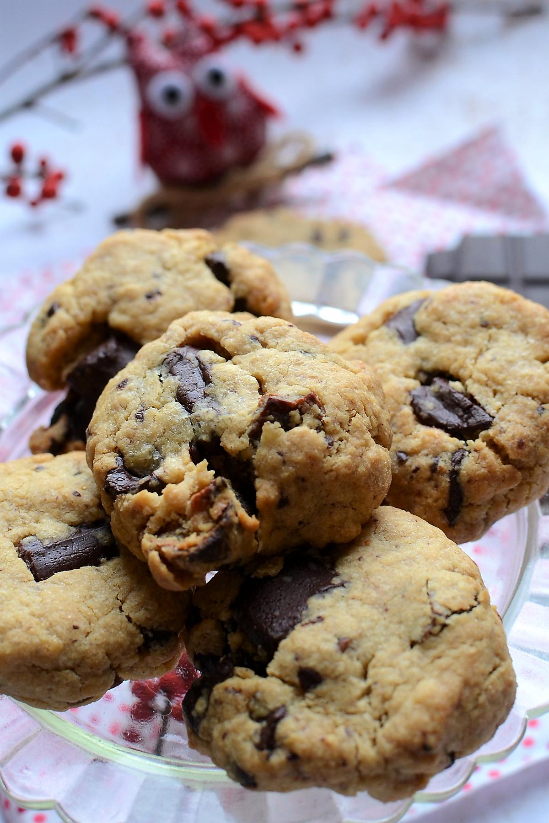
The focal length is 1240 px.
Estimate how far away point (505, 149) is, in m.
0.55
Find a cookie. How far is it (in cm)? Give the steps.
Position in the image: (348, 664)
Edge pixels: (183, 706), (501, 627)
Size in pixels = sqrt((501 - 183)**2 + (706 - 627)**2) = 328 px
True size ~ 7.6 cm
Depth = focal length * true size / size in pixels = 1240 * 7.6 / 328 = 28.7 cm
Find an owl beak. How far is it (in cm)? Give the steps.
Position in the image: (211, 121)
Edge pixels: (201, 94), (218, 147)
Size in pixels = sqrt((218 - 201)**2 + (147 - 94)**2) = 56 px
True size ~ 2.2 cm
Depth = focal length * true size / size in pixels = 1240 * 2.2 / 56 = 48.7 cm
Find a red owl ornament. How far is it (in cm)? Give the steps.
Position in the image: (195, 110)
Edge pixels: (142, 33), (229, 168)
Size in pixels = sqrt((229 - 142)**2 + (168 - 33)**2) = 161 px
True size ~ 6.5 cm
Depth = focal length * true size / size in pixels = 1240 * 6.5 / 161 = 50.1 cm
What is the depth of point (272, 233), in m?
0.50
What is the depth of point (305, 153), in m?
0.54
